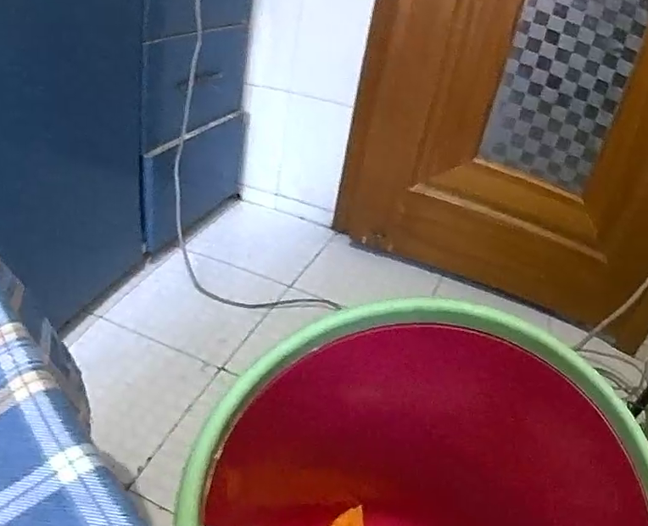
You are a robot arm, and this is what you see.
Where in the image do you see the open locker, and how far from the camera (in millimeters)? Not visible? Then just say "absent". absent
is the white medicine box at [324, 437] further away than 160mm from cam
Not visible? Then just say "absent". absent
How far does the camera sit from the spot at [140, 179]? About 1022mm
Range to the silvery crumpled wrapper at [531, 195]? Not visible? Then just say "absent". absent
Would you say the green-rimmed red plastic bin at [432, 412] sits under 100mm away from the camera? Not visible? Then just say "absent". No
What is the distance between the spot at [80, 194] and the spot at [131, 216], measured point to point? About 179mm
